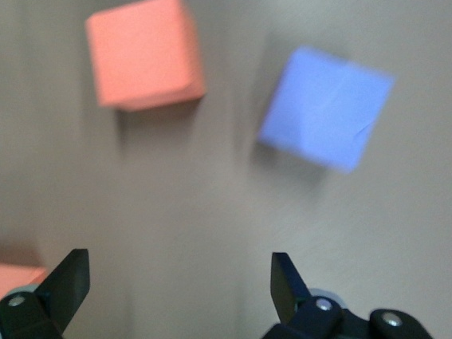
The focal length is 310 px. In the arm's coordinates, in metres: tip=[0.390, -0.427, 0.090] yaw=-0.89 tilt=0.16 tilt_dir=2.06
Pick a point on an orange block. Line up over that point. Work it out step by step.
Orange block: pixel (143, 41)
Where the gripper would land: (206, 217)
Error right in the image ≈ -0.031 m
Error up in the image ≈ 0.130 m
Image right, in the arm's axes = (cos(yaw), sin(yaw)) = (cos(-0.89), sin(-0.89)) = (0.629, -0.777)
Image up, in the arm's axes = (-sin(yaw), cos(yaw)) = (0.777, 0.629)
Move = error right × image right + error up × image up = -0.031 × (0.629, -0.777) + 0.130 × (0.777, 0.629) = (0.082, 0.106) m
New position = tip + move = (0.390, -0.427) + (0.082, 0.106) = (0.472, -0.321) m
Distance to move = √(0.082² + 0.106²) = 0.134 m
Lined up already (within 0.02 m)? 0.134 ≥ 0.02, so no
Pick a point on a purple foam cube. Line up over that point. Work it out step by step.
Purple foam cube: pixel (329, 99)
Where the gripper would land: (206, 217)
Error right in the image ≈ 0.084 m
Error up in the image ≈ 0.091 m
Image right, in the arm's axes = (cos(yaw), sin(yaw)) = (cos(-0.89), sin(-0.89)) = (0.629, -0.777)
Image up, in the arm's axes = (-sin(yaw), cos(yaw)) = (0.777, 0.629)
Move = error right × image right + error up × image up = 0.084 × (0.629, -0.777) + 0.091 × (0.777, 0.629) = (0.124, -0.008) m
New position = tip + move = (0.390, -0.427) + (0.124, -0.008) = (0.514, -0.435) m
Distance to move = √(0.124² + (-0.008)²) = 0.124 m
Lined up already (within 0.02 m)? 0.124 ≥ 0.02, so no
